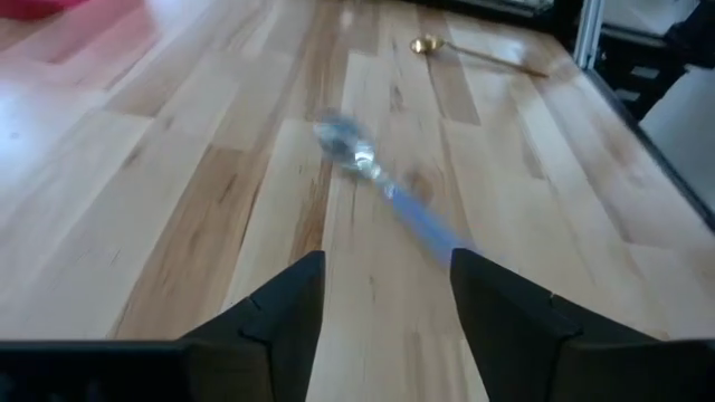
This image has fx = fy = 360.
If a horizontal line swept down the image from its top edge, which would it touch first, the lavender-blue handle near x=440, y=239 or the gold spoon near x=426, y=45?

the gold spoon

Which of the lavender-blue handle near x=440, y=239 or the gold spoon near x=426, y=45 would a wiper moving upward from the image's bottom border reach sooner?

the lavender-blue handle

